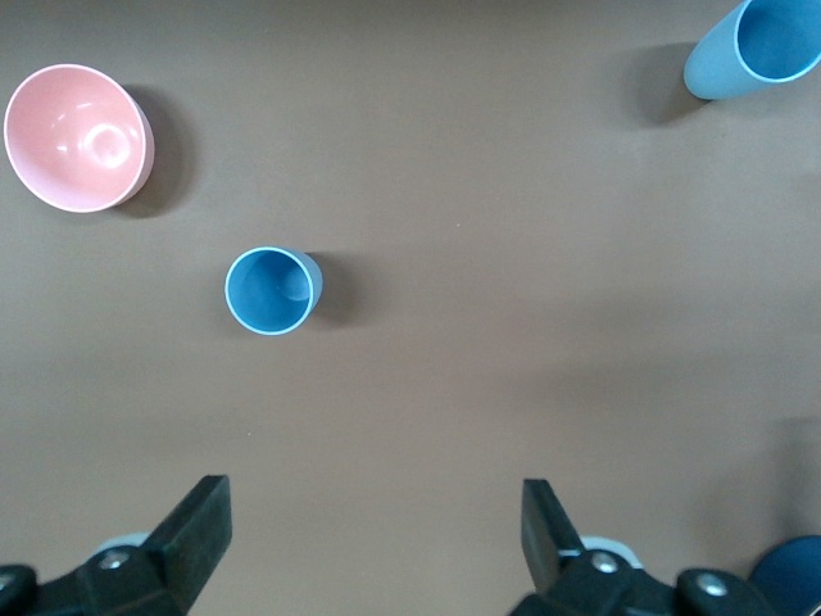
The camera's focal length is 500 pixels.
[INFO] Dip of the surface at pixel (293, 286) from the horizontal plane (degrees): 8
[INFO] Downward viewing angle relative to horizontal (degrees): 80
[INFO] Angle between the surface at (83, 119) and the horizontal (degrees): 19
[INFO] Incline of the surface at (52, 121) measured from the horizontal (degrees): 46
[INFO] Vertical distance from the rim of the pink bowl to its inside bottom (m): 0.045
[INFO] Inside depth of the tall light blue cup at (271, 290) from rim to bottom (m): 0.104
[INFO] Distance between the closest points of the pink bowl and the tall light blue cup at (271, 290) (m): 0.125
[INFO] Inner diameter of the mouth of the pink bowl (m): 0.129
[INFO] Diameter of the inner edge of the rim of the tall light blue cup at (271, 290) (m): 0.072
